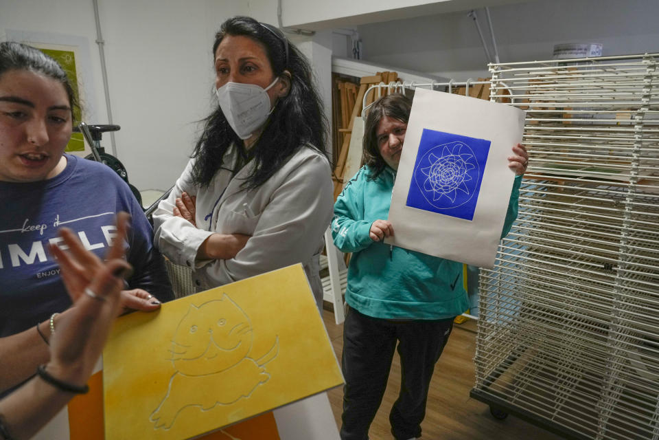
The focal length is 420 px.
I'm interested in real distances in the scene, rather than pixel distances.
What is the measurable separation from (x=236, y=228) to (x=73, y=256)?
1.80ft

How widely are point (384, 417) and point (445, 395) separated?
38 cm

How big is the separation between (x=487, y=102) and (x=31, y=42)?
2.81 metres

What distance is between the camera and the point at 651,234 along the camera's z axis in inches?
57.2

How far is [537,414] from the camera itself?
73.3 inches

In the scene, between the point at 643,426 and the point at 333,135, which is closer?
the point at 643,426

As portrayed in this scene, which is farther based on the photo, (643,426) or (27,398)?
(643,426)

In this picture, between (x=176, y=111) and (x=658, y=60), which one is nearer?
(x=658, y=60)

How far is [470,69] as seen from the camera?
3375 mm

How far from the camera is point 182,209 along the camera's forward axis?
4.01 ft

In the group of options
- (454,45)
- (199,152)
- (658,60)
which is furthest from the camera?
(454,45)

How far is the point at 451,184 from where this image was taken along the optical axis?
1297 millimetres

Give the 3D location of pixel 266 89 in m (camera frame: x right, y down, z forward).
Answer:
(-0.16, -0.34, 1.09)

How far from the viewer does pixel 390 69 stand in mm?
3352

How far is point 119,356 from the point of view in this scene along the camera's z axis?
71 cm

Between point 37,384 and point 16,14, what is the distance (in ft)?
9.76

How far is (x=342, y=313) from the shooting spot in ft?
9.88

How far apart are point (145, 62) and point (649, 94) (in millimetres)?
3151

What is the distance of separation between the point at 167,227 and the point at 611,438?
1.78 metres

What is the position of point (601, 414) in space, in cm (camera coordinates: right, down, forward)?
(107, 76, 166)

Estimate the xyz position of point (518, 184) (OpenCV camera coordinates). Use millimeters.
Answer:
(599, -112, 1337)

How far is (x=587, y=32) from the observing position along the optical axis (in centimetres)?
284

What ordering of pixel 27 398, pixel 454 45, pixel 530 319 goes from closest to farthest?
pixel 27 398 < pixel 530 319 < pixel 454 45
